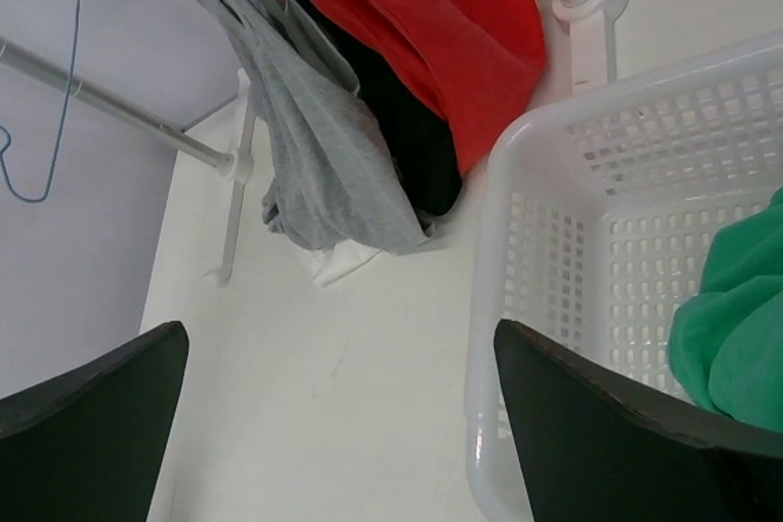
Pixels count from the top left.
(1) Turn this picture through a full turn: is the green cloth seen at (725, 332) then on the left or right of it? Return JSON.
Solution: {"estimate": "right"}
(2) If I flick the green cloth seen at (725, 332) sideways toward whichever left-or-right border of the image is closest, does it go left or right? Return JSON.
Solution: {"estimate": "right"}
